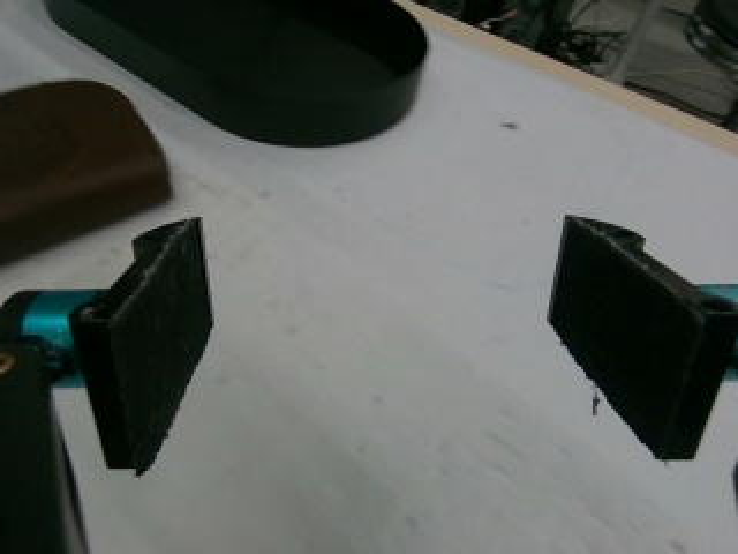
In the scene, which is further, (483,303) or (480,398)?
(483,303)

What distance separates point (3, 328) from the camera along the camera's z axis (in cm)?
7.7

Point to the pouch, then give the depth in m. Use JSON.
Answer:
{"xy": [14, 174], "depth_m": 0.200}

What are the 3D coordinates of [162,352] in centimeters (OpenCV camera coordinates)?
(-3.6, 1.3, 8.6)

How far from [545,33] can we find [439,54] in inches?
54.79

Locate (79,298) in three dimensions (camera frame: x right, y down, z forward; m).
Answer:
(-0.049, 0.004, 0.082)

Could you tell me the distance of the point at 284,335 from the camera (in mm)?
194

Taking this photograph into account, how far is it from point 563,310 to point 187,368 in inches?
3.32

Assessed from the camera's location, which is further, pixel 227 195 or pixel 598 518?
pixel 227 195

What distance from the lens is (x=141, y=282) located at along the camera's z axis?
80mm

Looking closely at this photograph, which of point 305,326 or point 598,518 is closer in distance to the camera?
point 598,518

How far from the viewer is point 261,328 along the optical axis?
194 mm

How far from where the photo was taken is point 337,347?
0.19 meters

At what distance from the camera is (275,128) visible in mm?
262

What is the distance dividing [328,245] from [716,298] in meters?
0.17

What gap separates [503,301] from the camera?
0.22 meters

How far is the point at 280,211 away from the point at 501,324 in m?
0.11

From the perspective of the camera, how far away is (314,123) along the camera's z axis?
0.854 ft

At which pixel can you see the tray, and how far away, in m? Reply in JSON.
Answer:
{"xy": [349, 105], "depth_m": 0.259}
